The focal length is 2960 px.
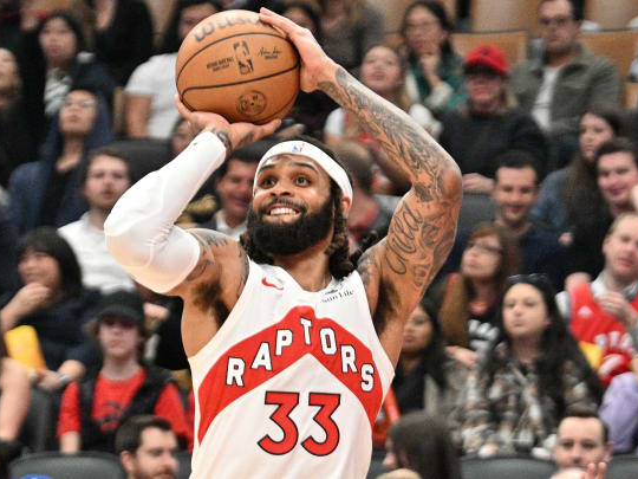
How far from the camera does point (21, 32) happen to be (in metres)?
21.2

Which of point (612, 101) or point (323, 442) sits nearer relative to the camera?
point (323, 442)

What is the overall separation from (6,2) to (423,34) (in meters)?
3.65

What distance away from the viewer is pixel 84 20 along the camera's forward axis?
21548 millimetres

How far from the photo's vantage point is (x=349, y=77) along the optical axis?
9.33 meters

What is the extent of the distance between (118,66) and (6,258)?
4.42 meters

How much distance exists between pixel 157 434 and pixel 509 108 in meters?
5.48

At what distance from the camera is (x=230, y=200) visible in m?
16.0

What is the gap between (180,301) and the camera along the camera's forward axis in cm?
1559

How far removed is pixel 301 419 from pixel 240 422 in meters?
0.18

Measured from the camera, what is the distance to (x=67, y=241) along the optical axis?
1628 centimetres

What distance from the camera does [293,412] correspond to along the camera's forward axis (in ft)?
29.0

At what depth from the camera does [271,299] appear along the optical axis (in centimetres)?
906

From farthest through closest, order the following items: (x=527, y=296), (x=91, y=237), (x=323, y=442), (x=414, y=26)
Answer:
1. (x=414, y=26)
2. (x=91, y=237)
3. (x=527, y=296)
4. (x=323, y=442)

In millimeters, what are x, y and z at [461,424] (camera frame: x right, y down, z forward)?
(681, 882, 14174)

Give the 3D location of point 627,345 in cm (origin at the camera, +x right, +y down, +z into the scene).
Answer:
(154, 53, 1479)

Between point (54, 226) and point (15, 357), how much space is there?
264 cm

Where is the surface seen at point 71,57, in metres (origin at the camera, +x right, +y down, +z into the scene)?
(-1.68, -1.24, 20.12)

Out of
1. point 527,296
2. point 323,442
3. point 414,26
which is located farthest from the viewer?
point 414,26

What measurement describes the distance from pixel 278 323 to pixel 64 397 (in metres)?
5.68

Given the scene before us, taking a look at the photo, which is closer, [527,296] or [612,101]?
[527,296]

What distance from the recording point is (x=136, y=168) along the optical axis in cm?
1837

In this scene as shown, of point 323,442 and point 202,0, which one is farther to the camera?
point 202,0
